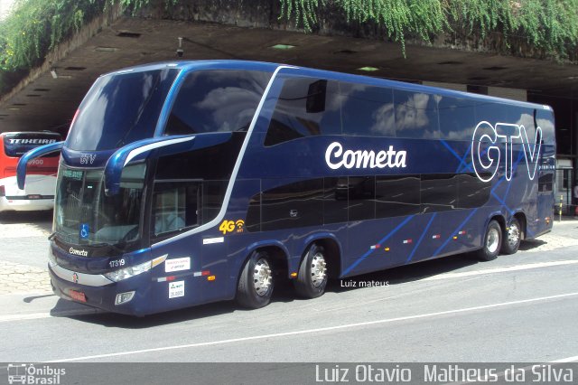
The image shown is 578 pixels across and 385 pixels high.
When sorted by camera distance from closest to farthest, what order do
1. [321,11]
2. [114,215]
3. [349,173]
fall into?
[114,215] → [349,173] → [321,11]

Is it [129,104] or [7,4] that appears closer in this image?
[129,104]

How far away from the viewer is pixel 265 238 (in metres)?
9.89

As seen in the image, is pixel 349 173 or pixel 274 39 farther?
pixel 274 39

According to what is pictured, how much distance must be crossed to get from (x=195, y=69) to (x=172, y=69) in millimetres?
365

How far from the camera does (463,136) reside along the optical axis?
47.0 ft

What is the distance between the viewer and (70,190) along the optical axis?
8992mm

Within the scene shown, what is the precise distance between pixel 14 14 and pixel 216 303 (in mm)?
12302

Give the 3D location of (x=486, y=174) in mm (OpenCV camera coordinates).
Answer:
(4986, -445, 15125)

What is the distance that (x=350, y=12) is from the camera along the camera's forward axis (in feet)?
45.2

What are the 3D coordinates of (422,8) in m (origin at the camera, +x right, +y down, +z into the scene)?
(3.23, -4.46, 14.53)

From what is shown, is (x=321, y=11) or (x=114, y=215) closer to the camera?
(x=114, y=215)

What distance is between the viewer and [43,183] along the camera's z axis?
22.3m

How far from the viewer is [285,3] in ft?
43.4

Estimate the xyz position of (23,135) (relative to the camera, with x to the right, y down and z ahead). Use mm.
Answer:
(-10302, -2221, 23188)

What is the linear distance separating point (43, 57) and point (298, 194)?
38.7 feet

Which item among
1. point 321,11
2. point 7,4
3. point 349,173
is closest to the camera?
point 349,173

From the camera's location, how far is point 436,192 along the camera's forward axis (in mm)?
13461

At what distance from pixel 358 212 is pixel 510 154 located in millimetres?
6597

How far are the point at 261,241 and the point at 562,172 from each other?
23.4 m

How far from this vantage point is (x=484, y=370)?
20.9 feet

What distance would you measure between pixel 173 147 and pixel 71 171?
1.72 meters

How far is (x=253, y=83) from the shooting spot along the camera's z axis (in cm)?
972
